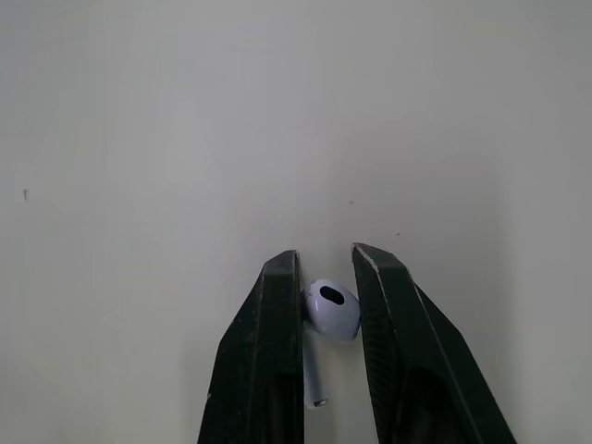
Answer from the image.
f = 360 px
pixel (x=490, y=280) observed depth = 4.1 inches
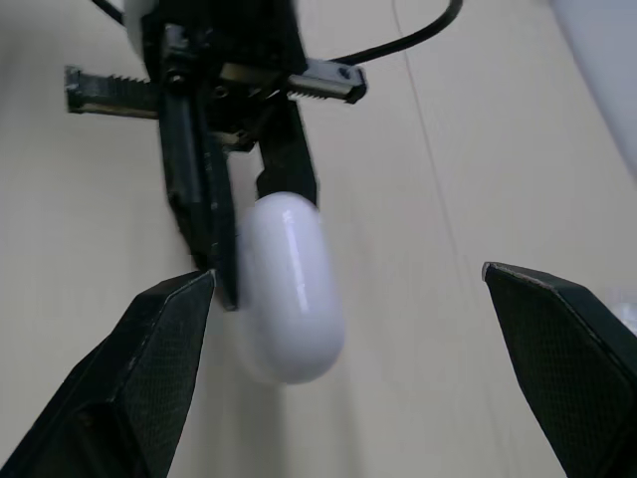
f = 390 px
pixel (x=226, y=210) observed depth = 4.6 inches
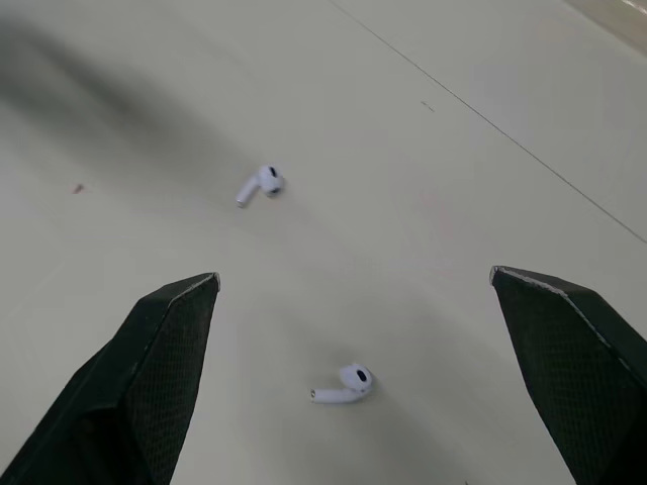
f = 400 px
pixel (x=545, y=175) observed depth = 10.1 inches
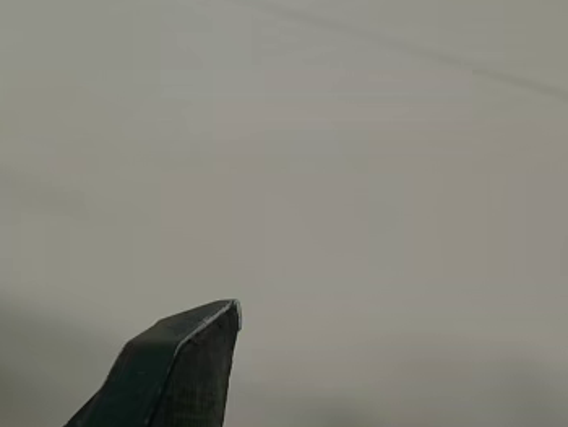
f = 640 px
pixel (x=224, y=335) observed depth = 3.8 inches
